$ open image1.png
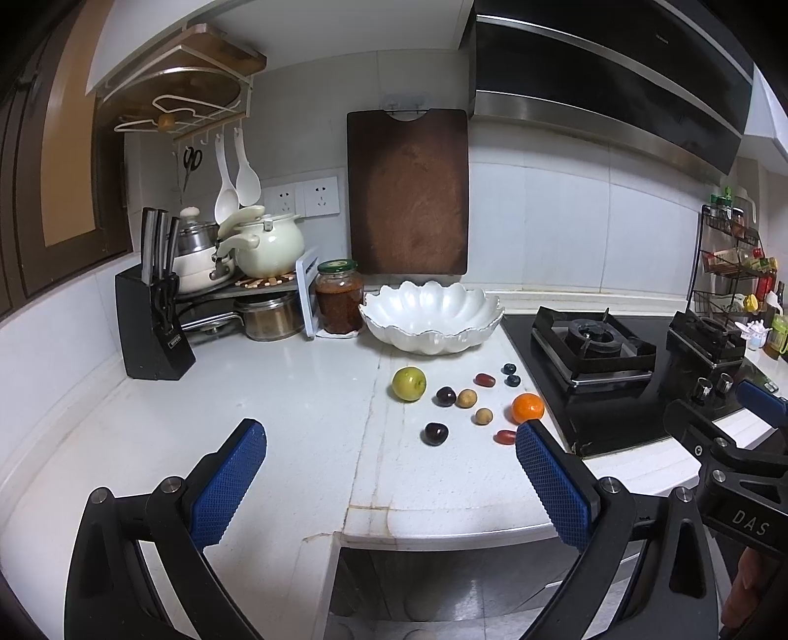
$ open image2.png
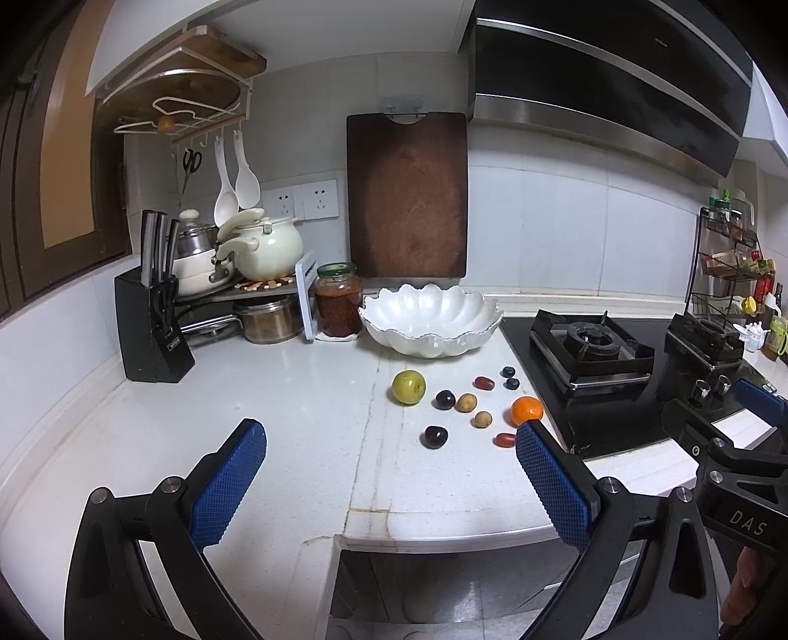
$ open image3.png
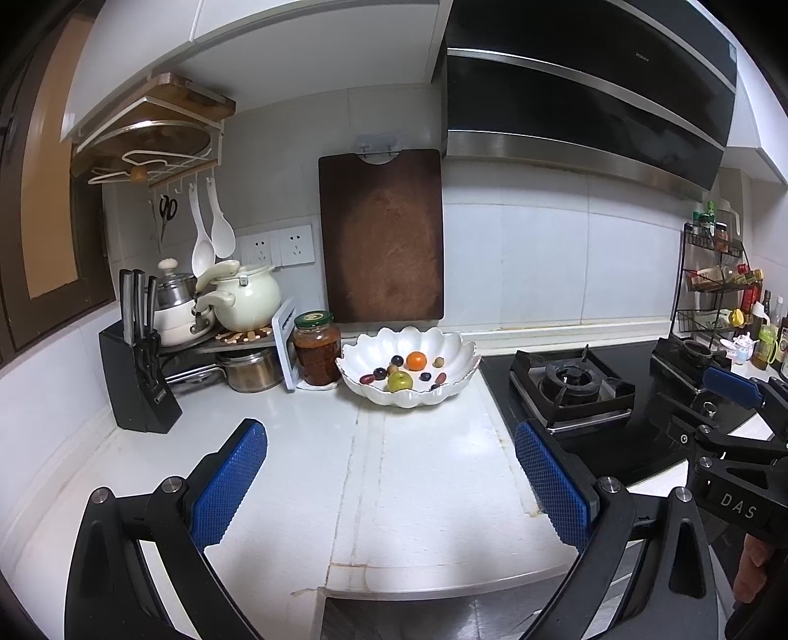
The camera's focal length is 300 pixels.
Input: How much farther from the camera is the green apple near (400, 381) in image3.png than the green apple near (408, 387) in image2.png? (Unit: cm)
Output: 13.5 cm
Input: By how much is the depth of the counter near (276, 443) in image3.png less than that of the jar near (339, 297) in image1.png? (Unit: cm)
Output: 12.4 cm
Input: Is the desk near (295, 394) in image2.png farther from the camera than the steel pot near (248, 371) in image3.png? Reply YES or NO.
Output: NO
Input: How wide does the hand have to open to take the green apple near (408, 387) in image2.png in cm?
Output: Around 4.9 cm
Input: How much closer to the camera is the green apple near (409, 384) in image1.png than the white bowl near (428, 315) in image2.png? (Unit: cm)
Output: 28.0 cm
